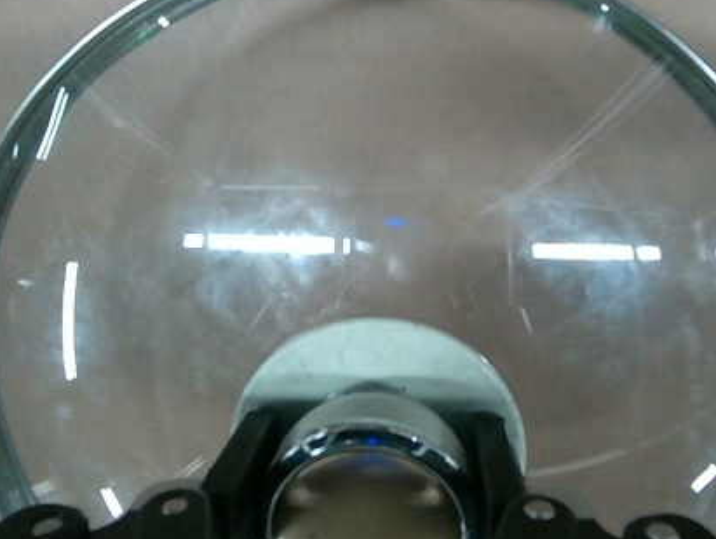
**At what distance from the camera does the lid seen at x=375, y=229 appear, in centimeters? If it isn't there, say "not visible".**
About 23.9 centimeters.

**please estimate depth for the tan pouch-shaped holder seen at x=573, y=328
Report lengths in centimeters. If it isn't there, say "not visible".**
not visible

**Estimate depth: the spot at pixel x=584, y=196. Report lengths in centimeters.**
Estimated at 22.8 centimeters.

